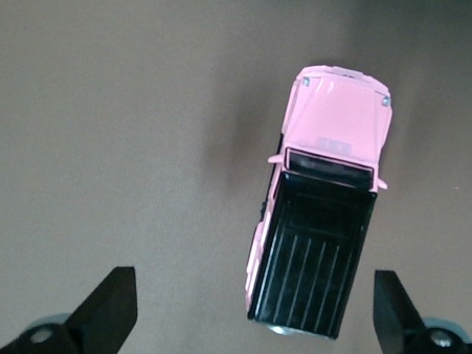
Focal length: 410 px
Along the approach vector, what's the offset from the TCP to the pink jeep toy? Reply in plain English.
Counting only the direction the gripper points, the pink jeep toy is ahead of the jaw tips by 0.015 m.
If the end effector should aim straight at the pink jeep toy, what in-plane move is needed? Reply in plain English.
The in-plane displacement between the gripper axis and the pink jeep toy amounts to 0.029 m right and 0.035 m up.
